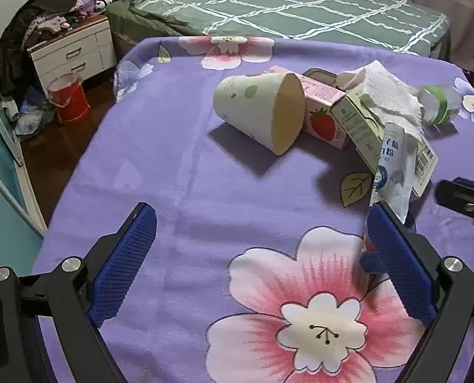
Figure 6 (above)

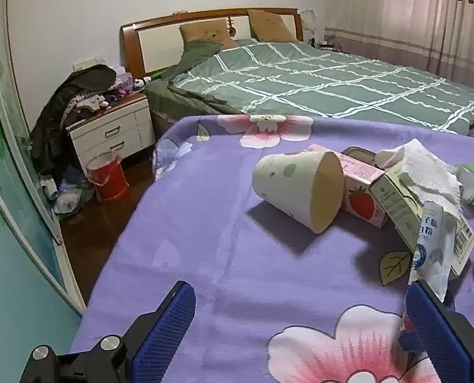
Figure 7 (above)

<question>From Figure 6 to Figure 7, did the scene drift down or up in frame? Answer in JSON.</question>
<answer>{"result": "down"}</answer>
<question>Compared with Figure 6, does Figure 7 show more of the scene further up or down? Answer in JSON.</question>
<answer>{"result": "up"}</answer>
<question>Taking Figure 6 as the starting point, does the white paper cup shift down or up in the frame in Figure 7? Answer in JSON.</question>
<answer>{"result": "down"}</answer>
